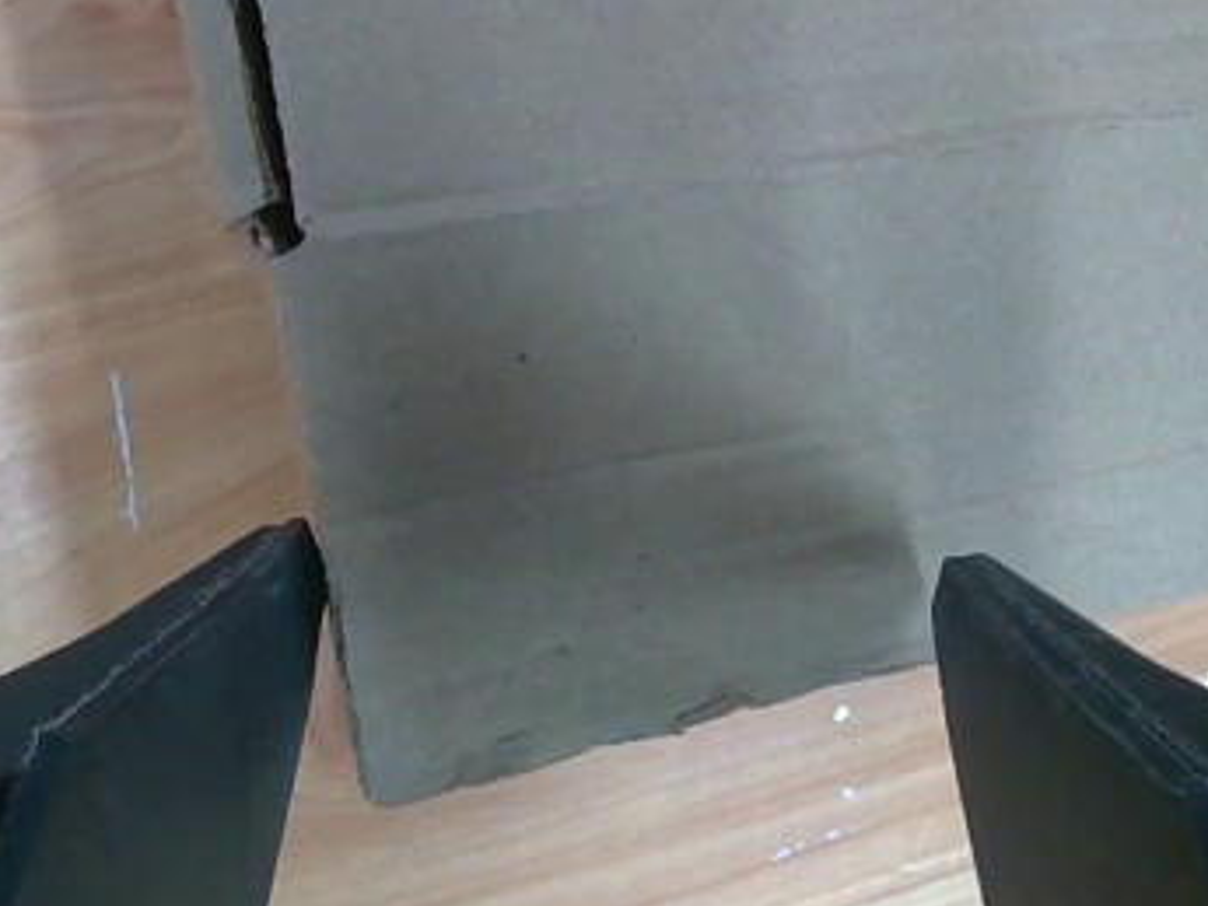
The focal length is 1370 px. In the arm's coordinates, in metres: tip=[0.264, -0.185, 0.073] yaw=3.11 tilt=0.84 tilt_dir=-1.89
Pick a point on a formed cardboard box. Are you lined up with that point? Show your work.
Formed cardboard box: at (1034, 50)
Going straight down, the gripper lands at: (624, 563)
Error right in the picture ≈ 0.048 m
Error up in the picture ≈ 0.058 m
Picture right, in the arm's axes = (cos(yaw), sin(yaw)) = (cos(3.11), sin(3.11)) = (-1.000, 0.032)
Picture up, in the arm's axes = (-sin(yaw), cos(yaw)) = (-0.032, -1.000)
Move = error right · picture right + error up · picture up = 0.048 · (-1.000, 0.032) + 0.058 · (-0.032, -1.000) = (-0.050, -0.056) m
New position = tip + move = (0.264, -0.185) + (-0.050, -0.056) = (0.214, -0.241) m
Length of the move = √((-0.050)² + (-0.056)²) = 0.075 m
Lined up (within 0.02 m)? 0.075 ≥ 0.02, so no
